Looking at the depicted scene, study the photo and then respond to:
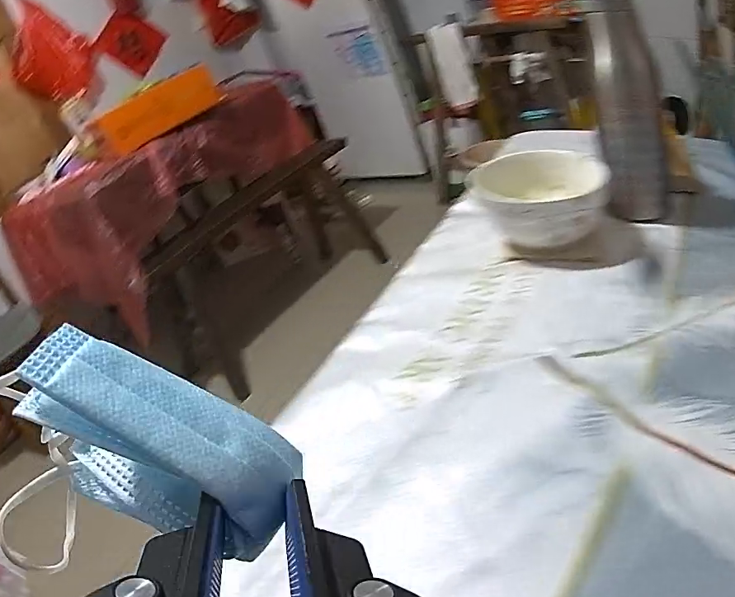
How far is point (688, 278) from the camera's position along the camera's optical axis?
306 mm

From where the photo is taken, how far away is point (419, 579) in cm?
19.3

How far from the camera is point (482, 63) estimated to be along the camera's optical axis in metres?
1.825

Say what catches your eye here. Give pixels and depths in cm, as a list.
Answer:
- white bowl (541, 204): 35.3 cm
- folded blue face mask (162, 431): 10.8 cm
- tall metal bottle (633, 120): 36.4 cm

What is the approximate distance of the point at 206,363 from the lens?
1.674 metres

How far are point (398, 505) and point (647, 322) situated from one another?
0.192 metres

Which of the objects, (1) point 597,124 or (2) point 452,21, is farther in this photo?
(2) point 452,21

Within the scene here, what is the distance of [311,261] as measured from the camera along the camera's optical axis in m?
2.089

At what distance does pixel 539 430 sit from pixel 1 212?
6.971ft

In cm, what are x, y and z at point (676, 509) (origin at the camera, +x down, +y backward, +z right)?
(8.5, -18.3, 14.5)

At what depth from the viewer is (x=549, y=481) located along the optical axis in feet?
0.712

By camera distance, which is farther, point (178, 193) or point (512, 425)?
point (178, 193)

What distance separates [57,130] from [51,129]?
1.19 inches

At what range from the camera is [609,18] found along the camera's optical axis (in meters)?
0.329

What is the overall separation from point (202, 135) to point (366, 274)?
2.541 feet

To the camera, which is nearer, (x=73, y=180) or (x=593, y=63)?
(x=593, y=63)

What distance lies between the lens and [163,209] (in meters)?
1.323

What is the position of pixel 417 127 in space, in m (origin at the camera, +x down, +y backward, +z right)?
(-0.811, -2.319, 0.264)
